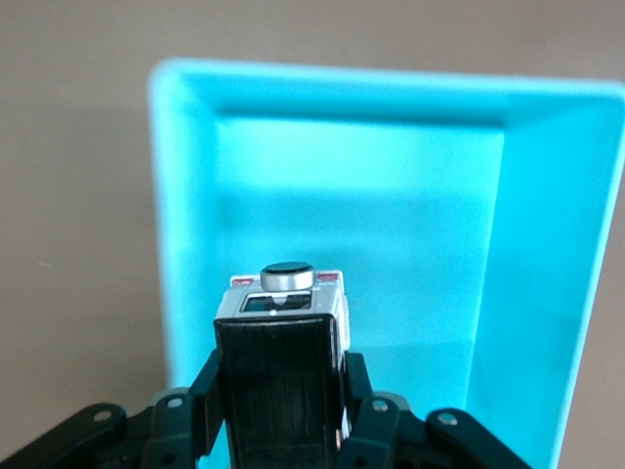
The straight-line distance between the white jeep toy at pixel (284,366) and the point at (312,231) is 170 mm.
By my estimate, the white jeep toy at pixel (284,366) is 136 mm from the camera.
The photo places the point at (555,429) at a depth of 233 mm.
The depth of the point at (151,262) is 294 mm.
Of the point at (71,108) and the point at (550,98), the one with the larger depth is the point at (71,108).
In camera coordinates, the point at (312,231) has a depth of 298 mm.
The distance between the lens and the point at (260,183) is 285 mm.
